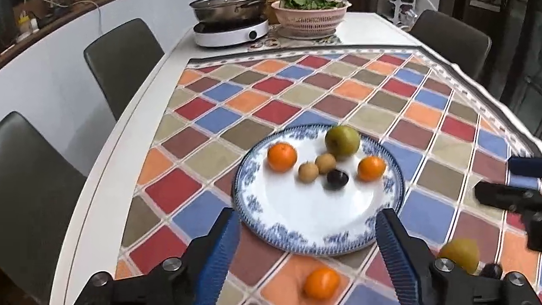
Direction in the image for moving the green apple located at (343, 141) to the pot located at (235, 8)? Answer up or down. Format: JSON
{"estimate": "up"}

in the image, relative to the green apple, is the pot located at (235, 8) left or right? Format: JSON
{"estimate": "left"}

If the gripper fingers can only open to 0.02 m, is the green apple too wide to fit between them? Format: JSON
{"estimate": true}

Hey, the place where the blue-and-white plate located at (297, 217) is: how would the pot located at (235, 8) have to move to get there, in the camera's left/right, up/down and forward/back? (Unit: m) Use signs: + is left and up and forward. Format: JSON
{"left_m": -0.195, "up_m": -0.475, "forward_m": -0.366}

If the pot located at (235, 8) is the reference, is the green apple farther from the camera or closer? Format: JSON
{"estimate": "closer"}

